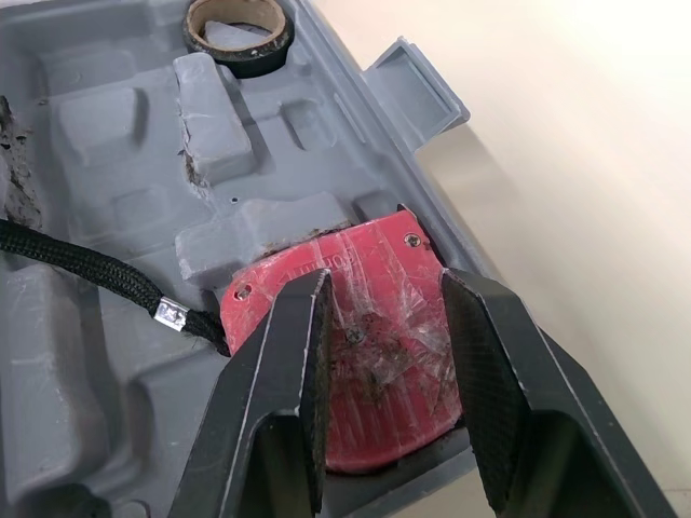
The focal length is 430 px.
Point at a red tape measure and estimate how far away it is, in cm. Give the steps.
Location: (374, 324)
Opposite edges: (308, 241), (399, 459)
Span in the image = √((399 − 308)² + (459 − 241)²) = 236 px
Physical span ≈ 5.5 cm
Distance from the camera = focal length × physical span / span in the image = 430 × 5.5 / 236 = 10.0 cm
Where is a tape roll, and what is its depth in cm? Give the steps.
Location: (248, 49)
Opposite edges: (185, 39), (293, 39)
Span in the image = 293 − 185 = 108 px
Physical span ≈ 4.0 cm
Distance from the camera = focal length × physical span / span in the image = 430 × 4.0 / 108 = 15.9 cm
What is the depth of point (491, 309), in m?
0.072
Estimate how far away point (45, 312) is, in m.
0.098
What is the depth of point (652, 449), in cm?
10.3
